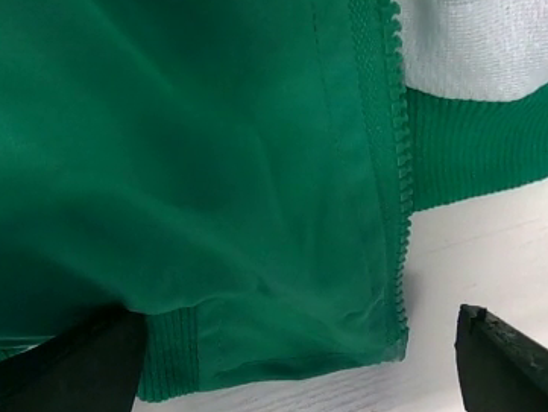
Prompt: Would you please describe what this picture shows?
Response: A green garment with a zipper edge and ribbed trim lies near some white fabric, with two dark gripper fingers at the bottom corners.

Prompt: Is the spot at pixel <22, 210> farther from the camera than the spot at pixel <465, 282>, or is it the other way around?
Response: The farther one is the spot at pixel <465, 282>.

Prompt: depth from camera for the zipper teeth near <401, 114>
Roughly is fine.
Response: Roughly 13 centimeters.

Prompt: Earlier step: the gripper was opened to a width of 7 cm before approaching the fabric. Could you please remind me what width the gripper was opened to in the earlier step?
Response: The gripper was opened to 7 cm.

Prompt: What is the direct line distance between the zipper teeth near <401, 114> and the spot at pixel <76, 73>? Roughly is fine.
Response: That's roughly 6 centimeters.

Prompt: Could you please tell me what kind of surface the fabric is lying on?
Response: It is lying on a pale, whitish surface with a faint grain.

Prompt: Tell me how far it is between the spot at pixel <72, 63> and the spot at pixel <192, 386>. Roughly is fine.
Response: Estimated: 9 centimeters.

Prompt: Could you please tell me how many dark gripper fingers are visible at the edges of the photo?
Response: Two gripper fingers

